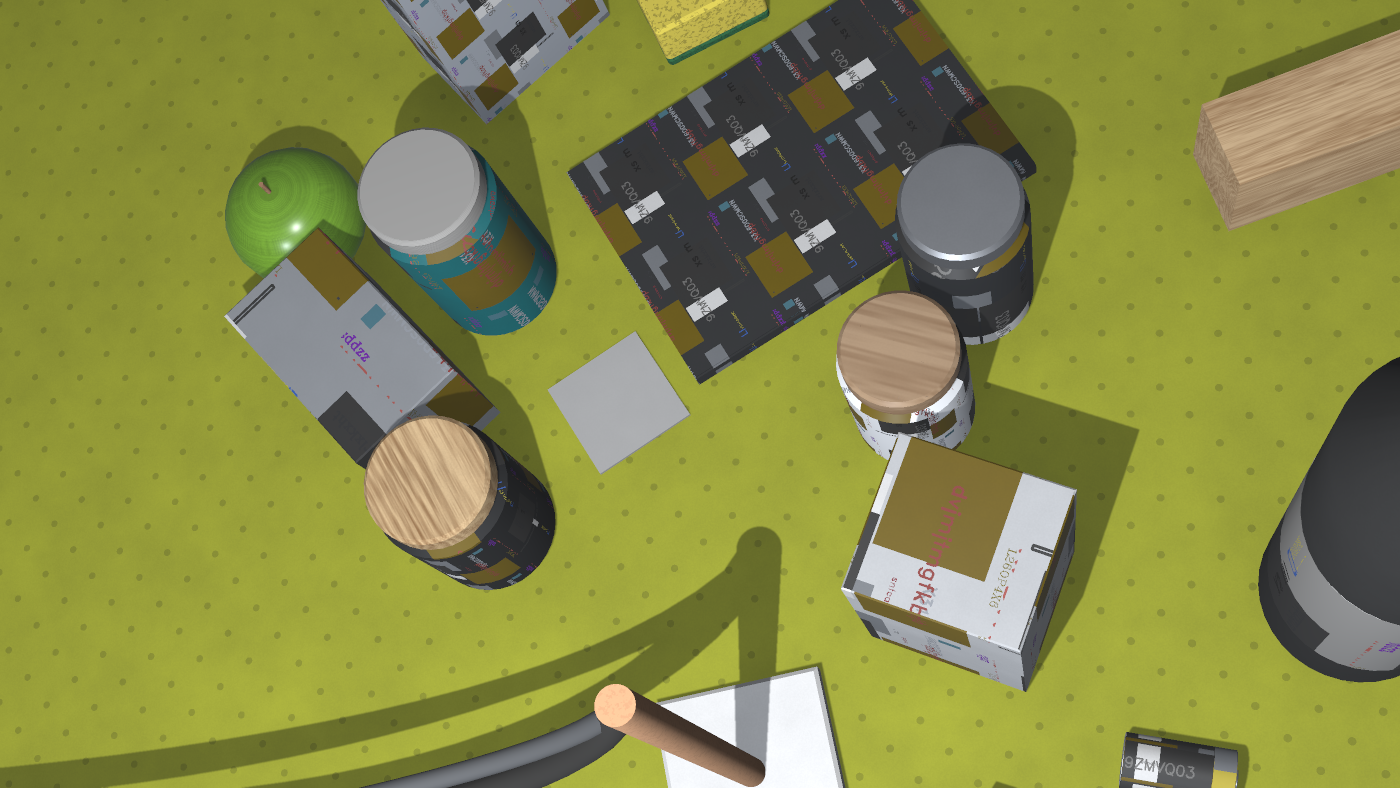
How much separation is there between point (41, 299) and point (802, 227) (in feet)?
1.457

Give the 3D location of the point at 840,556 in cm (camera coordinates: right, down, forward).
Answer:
(7.0, 8.1, 86.8)

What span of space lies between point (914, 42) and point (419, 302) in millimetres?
303

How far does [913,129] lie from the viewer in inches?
36.04

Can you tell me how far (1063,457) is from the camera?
860mm

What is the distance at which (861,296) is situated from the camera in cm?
90.5

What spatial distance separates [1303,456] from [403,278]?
0.480 metres

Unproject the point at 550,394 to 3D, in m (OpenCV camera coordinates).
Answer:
(-0.079, 0.000, 0.921)

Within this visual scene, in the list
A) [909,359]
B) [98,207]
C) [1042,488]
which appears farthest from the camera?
[98,207]

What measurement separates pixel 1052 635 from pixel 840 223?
9.36 inches

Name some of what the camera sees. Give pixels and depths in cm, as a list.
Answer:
- tile (618, 402): 91.2 cm

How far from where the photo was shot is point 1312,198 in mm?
871

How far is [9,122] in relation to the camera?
3.420ft

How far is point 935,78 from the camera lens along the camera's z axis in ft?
3.023

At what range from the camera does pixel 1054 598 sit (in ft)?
2.662

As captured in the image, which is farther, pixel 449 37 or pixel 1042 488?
pixel 449 37

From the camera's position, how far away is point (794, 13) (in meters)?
0.960

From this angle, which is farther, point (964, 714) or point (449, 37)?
point (449, 37)
